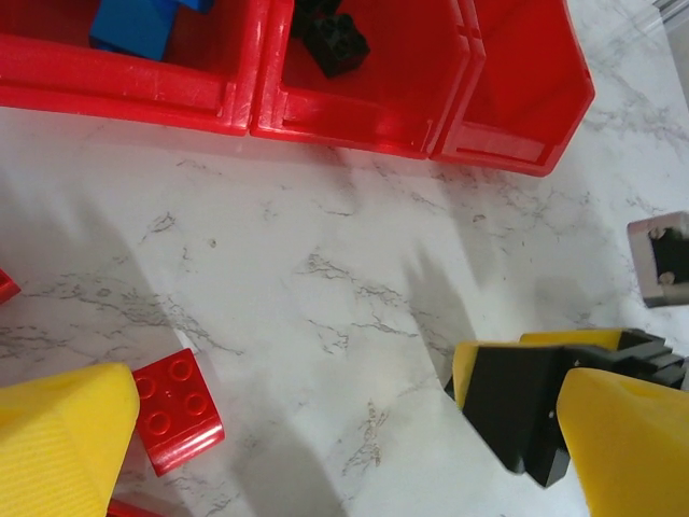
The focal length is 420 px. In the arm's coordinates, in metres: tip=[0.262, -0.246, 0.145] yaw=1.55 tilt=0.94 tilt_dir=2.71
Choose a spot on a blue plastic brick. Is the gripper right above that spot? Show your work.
Blue plastic brick: at (135, 27)
Where the gripper would land: (217, 389)
Offset right in the image ≈ -0.064 m
Offset up in the image ≈ 0.166 m
Image right, in the arm's axes = (cos(yaw), sin(yaw)) = (cos(1.55), sin(1.55)) = (0.021, 1.000)
Image up, in the arm's axes = (-sin(yaw), cos(yaw)) = (-1.000, 0.021)
Move = offset right × image right + offset up × image up = -0.064 × (0.021, 1.000) + 0.166 × (-1.000, 0.021) = (-0.167, -0.061) m
Target = tip + move = (0.262, -0.246) + (-0.167, -0.061) = (0.095, -0.307) m
Length of the move = √((-0.167)² + (-0.061)²) = 0.178 m
Lined up (within 0.02 m)? 0.178 ≥ 0.02, so no
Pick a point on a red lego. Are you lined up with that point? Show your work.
Red lego: at (178, 424)
Where the gripper would land: (217, 389)
Offset right in the image ≈ -0.020 m
Offset up in the image ≈ -0.015 m
Image right, in the arm's axes = (cos(yaw), sin(yaw)) = (cos(1.55), sin(1.55)) = (0.021, 1.000)
Image up, in the arm's axes = (-sin(yaw), cos(yaw)) = (-1.000, 0.021)
Move = offset right × image right + offset up × image up = -0.020 × (0.021, 1.000) + (-0.015) × (-1.000, 0.021) = (0.015, -0.020) m
Target = tip + move = (0.262, -0.246) + (0.015, -0.020) = (0.277, -0.266) m
Length of the move = √(0.015² + (-0.020)²) = 0.025 m
Lined up (within 0.02 m)? 0.025 ≥ 0.02, so no
